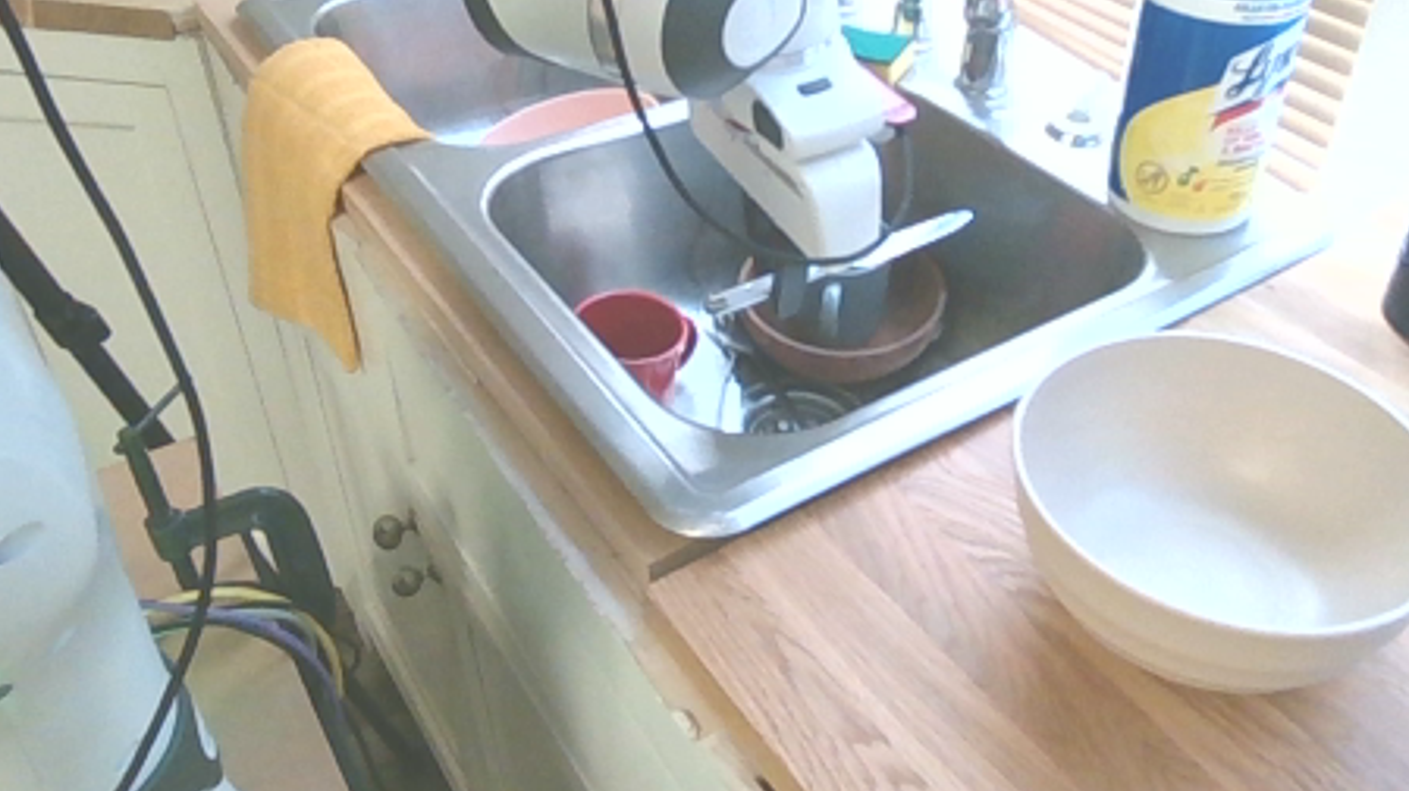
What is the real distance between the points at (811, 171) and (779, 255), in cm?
12.7
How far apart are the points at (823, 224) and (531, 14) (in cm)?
20.2
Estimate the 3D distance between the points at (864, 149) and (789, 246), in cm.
11.7
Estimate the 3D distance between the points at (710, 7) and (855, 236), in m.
0.18
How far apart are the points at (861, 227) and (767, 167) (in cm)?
8.1
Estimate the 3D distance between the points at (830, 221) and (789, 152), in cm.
4.9
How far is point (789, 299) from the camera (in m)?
0.86
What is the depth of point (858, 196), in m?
0.72
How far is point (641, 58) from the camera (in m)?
0.62
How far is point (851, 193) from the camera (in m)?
0.71
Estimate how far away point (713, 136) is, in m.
0.84
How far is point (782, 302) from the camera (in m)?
0.85
